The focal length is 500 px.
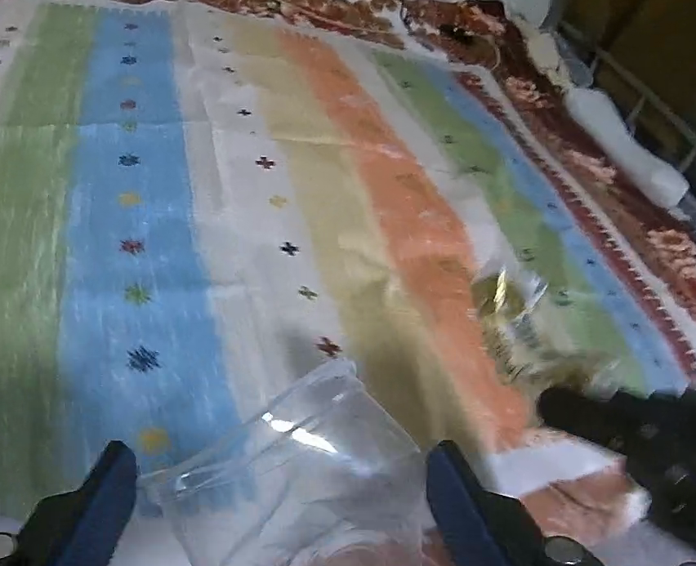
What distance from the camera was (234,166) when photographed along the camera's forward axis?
1.636ft

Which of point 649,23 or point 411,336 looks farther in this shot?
point 649,23

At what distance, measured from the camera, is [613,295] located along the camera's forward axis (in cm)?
63.8

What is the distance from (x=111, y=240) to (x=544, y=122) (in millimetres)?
979

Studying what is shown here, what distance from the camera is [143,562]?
0.233 metres

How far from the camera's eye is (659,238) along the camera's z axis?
826 millimetres

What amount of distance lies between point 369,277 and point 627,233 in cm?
60.2

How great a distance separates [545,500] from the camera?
0.372 m

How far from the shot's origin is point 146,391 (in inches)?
12.01

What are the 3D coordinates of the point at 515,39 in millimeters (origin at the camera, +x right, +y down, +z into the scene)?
(462, -652, 1183)

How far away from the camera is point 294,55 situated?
2.500ft

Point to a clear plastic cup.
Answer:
(298, 505)

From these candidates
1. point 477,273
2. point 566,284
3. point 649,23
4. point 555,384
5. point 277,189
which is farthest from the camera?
point 649,23

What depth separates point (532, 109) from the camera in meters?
1.056

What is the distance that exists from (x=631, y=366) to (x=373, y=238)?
357mm

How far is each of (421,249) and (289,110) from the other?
0.846ft

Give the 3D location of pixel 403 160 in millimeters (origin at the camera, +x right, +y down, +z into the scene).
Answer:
(76, -161, 647)

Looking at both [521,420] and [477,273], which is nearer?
[521,420]
